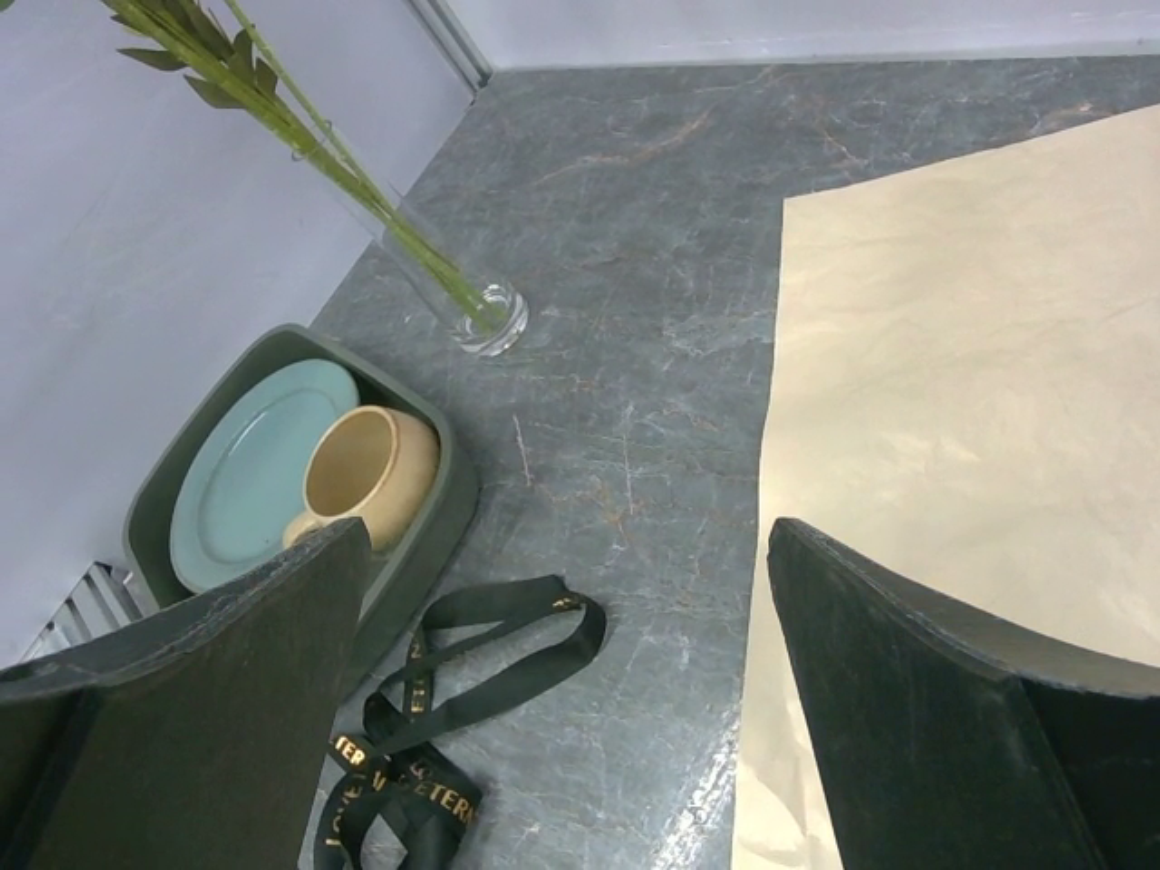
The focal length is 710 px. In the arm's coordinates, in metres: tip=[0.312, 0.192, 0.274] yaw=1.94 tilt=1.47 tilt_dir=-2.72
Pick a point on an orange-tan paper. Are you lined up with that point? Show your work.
Orange-tan paper: at (965, 417)
Spot straight below the gripper: (829, 745)
Error right in the image ≈ 0.104 m
Error up in the image ≈ 0.153 m
Image right, in the arm's axes = (cos(yaw), sin(yaw)) = (cos(1.94), sin(1.94)) = (-0.361, 0.933)
Image up, in the arm's axes = (-sin(yaw), cos(yaw)) = (-0.933, -0.361)
Move = error right * image right + error up * image up = 0.104 * (-0.361, 0.933) + 0.153 * (-0.933, -0.361) = (-0.180, 0.042) m
Target = tip + move = (0.312, 0.192) + (-0.180, 0.042) = (0.132, 0.234) m
Distance to move = sqrt((-0.180)^2 + 0.042^2) = 0.185 m
Lined up (within 0.02 m)? 0.185 >= 0.02, so no
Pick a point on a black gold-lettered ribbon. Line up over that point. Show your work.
Black gold-lettered ribbon: at (401, 780)
Spot straight below the gripper: (829, 745)
Error right in the image ≈ -0.262 m
Error up in the image ≈ 0.003 m
Image right, in the arm's axes = (cos(yaw), sin(yaw)) = (cos(1.94), sin(1.94)) = (-0.361, 0.933)
Image up, in the arm's axes = (-sin(yaw), cos(yaw)) = (-0.933, -0.361)
Move = error right * image right + error up * image up = -0.262 * (-0.361, 0.933) + 0.003 * (-0.933, -0.361) = (0.092, -0.246) m
Target = tip + move = (0.312, 0.192) + (0.092, -0.246) = (0.404, -0.054) m
Distance to move = sqrt(0.092^2 + (-0.246)^2) = 0.263 m
Lined up already (within 0.02 m)? 0.263 >= 0.02, so no
